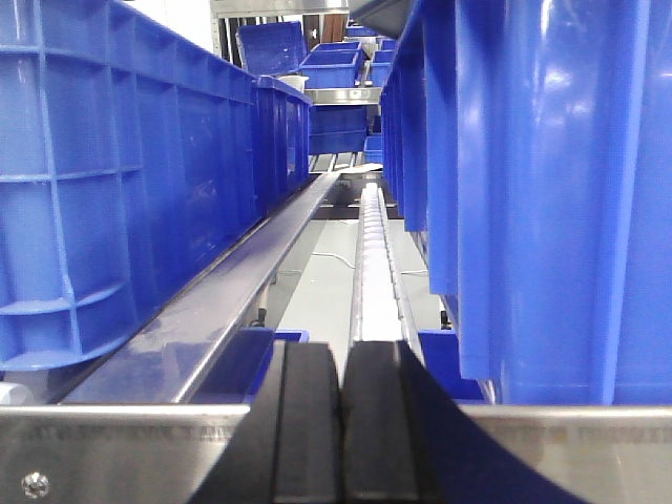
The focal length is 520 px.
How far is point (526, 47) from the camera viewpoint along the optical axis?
6.42 inches

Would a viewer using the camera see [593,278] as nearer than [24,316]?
Yes

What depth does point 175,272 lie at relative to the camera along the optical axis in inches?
13.14

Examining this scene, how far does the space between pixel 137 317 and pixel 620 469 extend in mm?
228

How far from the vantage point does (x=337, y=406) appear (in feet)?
0.29

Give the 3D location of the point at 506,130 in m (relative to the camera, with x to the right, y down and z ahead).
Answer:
(0.054, -0.034, 0.169)

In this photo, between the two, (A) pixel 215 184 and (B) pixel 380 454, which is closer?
(B) pixel 380 454

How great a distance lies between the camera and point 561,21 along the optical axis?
0.511 ft

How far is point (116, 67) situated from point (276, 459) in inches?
9.26

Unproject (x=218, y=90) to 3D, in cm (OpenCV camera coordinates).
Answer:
(-9.9, -12.1, 43.6)

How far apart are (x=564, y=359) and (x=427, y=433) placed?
123mm

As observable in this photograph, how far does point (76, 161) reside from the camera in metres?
0.23

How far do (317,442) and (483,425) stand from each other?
11.6cm

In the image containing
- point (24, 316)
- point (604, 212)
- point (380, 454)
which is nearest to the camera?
point (380, 454)

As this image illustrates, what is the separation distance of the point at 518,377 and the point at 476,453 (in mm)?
126

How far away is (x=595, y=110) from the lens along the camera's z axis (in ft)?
0.52

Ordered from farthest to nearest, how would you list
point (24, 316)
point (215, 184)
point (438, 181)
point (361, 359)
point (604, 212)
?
point (215, 184), point (438, 181), point (24, 316), point (604, 212), point (361, 359)

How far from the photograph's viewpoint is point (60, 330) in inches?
9.50

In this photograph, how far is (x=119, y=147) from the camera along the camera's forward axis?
26.0cm

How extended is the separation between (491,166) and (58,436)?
179 mm

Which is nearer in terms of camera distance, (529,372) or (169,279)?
(529,372)

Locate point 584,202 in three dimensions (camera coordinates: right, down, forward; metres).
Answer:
(0.078, -0.011, 0.167)

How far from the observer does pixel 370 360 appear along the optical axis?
9.9 cm
